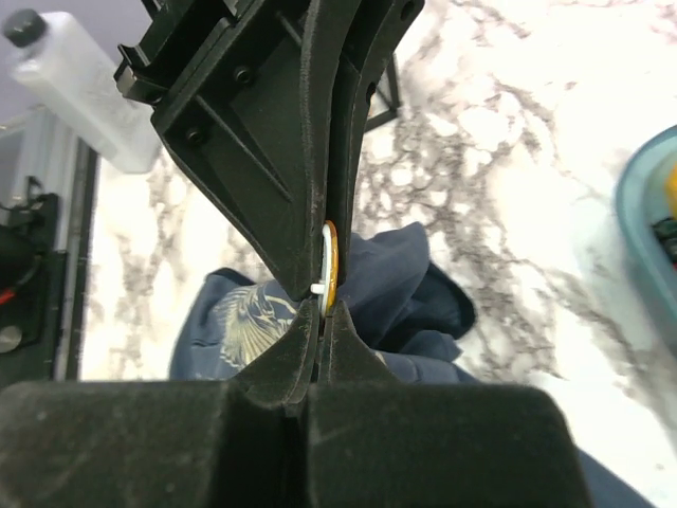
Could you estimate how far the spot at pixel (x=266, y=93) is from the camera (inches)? 5.8 in.
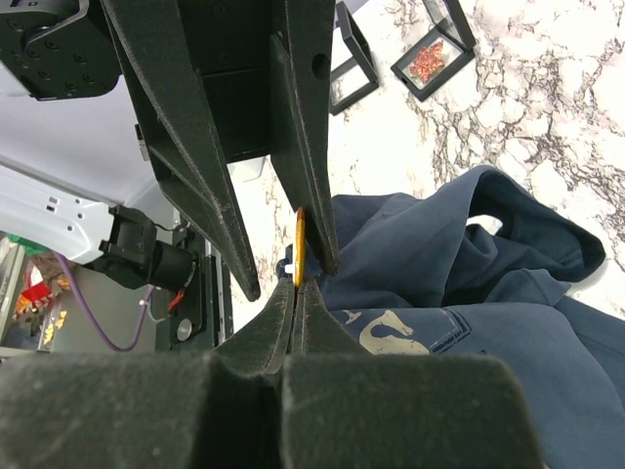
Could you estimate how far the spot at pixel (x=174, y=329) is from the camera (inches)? 21.1 in.
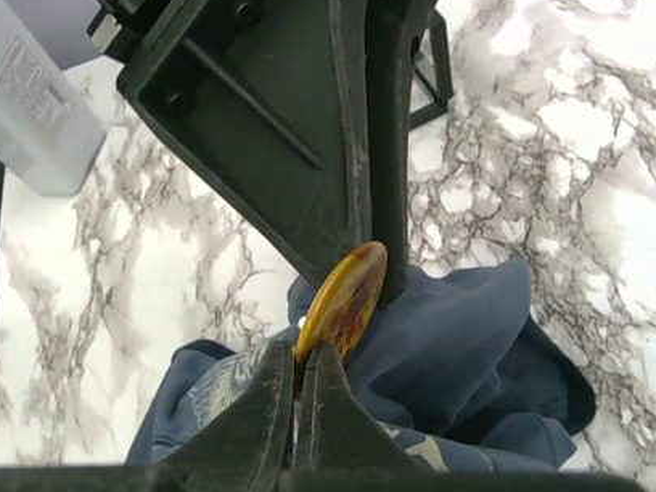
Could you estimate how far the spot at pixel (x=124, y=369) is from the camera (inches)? 16.6 in.
